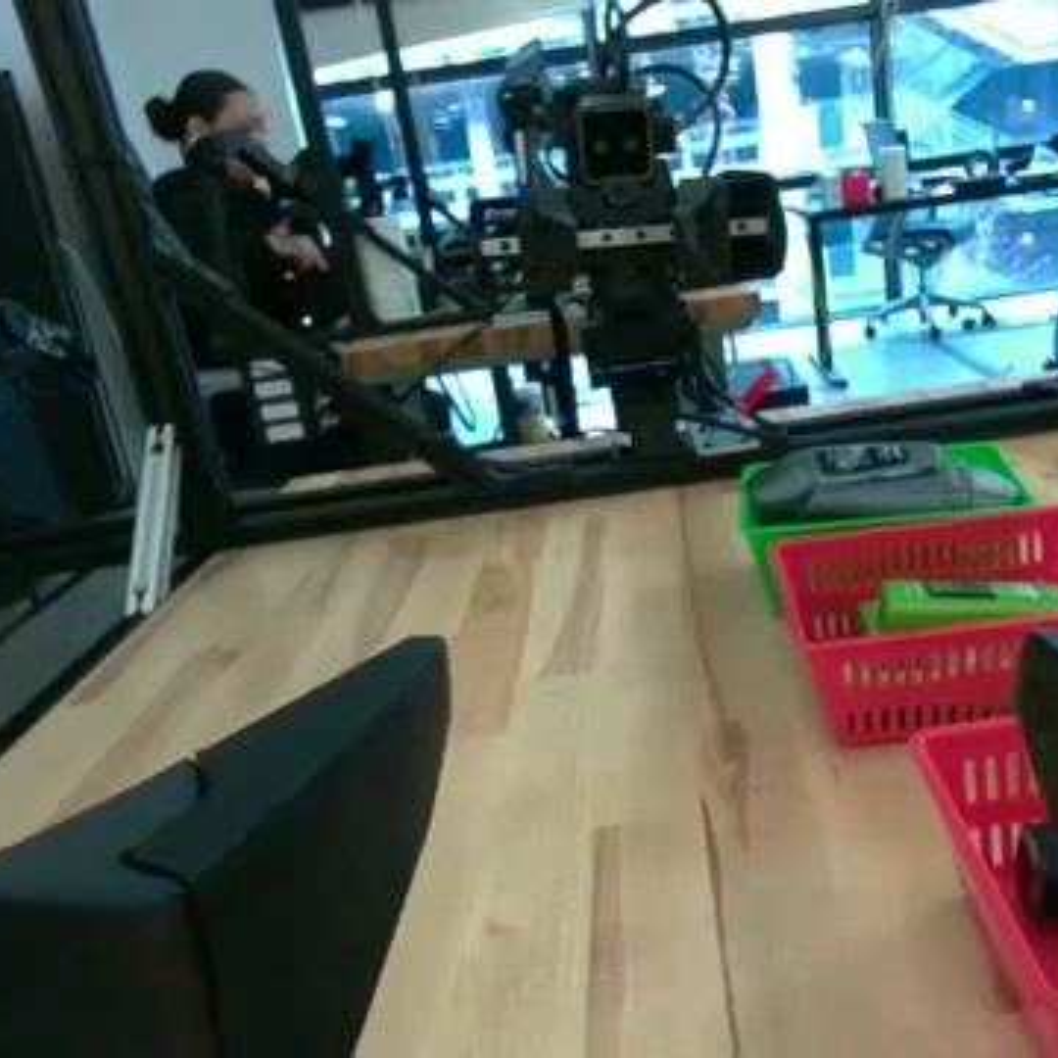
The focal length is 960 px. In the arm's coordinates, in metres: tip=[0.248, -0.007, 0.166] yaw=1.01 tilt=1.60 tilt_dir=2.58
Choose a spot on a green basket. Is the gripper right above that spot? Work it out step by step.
Green basket: pixel (765, 542)
Spot straight below the gripper: below the picture
Error right in the picture ≈ 0.019 m
Error up in the picture ≈ 0.377 m
Picture right, in the arm's axes = (cos(yaw), sin(yaw)) = (cos(1.01), sin(1.01)) = (0.532, 0.847)
Picture up, in the arm's axes = (-sin(yaw), cos(yaw)) = (-0.847, 0.532)
Move = error right × picture right + error up × picture up = 0.019 × (0.532, 0.847) + 0.377 × (-0.847, 0.532) = (-0.309, 0.217) m
Target = tip + move = (0.248, -0.007) + (-0.309, 0.217) = (-0.061, 0.210) m
Length of the move = √((-0.309)² + 0.217²) = 0.378 m
Lined up (within 0.02 m)? 0.378 ≥ 0.02, so no
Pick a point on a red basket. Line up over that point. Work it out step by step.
Red basket: pixel (909, 680)
Spot straight below the gripper: below the picture
Error right in the picture ≈ 0.064 m
Error up in the picture ≈ 0.252 m
Picture right, in the arm's axes = (cos(yaw), sin(yaw)) = (cos(1.01), sin(1.01)) = (0.532, 0.847)
Picture up, in the arm's axes = (-sin(yaw), cos(yaw)) = (-0.847, 0.532)
Move = error right × picture right + error up × picture up = 0.064 × (0.532, 0.847) + 0.252 × (-0.847, 0.532) = (-0.179, 0.188) m
Target = tip + move = (0.248, -0.007) + (-0.179, 0.188) = (0.069, 0.181) m
Length of the move = √((-0.179)² + 0.188²) = 0.260 m
Lined up to begin with (within 0.02 m)? 0.260 ≥ 0.02, so no
